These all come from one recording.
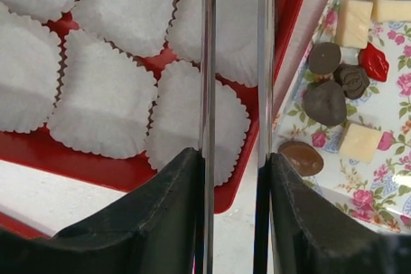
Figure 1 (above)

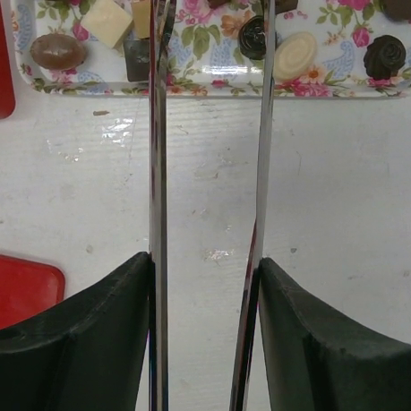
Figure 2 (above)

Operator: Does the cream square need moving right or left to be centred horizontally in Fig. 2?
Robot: Right.
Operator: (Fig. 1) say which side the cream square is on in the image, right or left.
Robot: Right.
